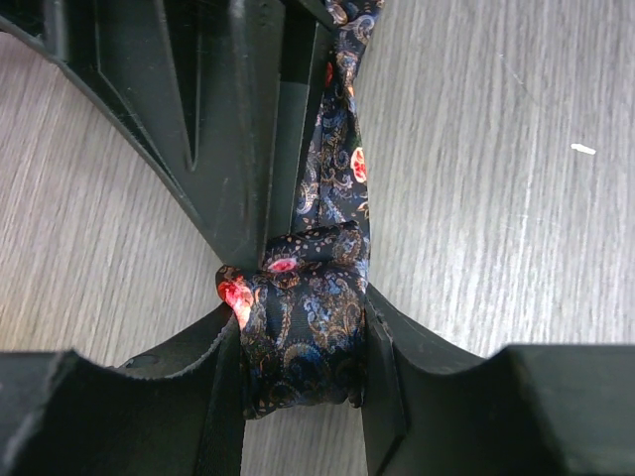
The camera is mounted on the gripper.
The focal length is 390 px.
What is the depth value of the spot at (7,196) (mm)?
Approximately 180 mm.
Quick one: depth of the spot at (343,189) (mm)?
Approximately 138 mm.
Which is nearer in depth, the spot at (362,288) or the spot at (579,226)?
The spot at (362,288).
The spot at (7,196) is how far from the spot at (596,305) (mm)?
Approximately 254 mm.
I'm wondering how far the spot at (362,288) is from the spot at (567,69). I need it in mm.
Approximately 130 mm.
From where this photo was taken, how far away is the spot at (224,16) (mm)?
Approximately 98 mm.
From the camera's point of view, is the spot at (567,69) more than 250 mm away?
No.
